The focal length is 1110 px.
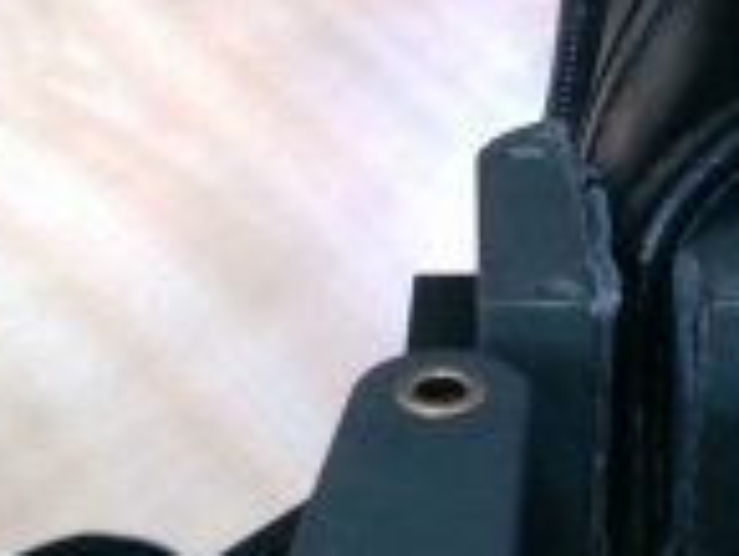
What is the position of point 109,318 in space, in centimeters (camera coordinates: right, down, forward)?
(-8.0, 1.2, 36.5)

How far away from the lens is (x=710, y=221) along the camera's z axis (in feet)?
0.289

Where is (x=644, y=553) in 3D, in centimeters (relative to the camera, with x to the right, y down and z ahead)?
(2.1, 2.1, 8.4)

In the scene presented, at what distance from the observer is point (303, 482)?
1.062 ft

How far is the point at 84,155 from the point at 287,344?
0.109m

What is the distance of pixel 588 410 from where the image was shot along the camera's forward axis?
0.081 meters

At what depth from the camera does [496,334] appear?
0.266ft

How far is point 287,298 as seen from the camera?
0.347 metres

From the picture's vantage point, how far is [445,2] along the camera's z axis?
37.0cm

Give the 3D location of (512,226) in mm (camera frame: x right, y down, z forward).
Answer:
(12, -4, 89)

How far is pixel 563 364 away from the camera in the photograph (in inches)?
3.18

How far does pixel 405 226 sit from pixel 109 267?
99 mm

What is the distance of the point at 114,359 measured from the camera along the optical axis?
1.176ft

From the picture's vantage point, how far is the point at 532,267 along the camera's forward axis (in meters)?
0.084

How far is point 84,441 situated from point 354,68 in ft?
0.470
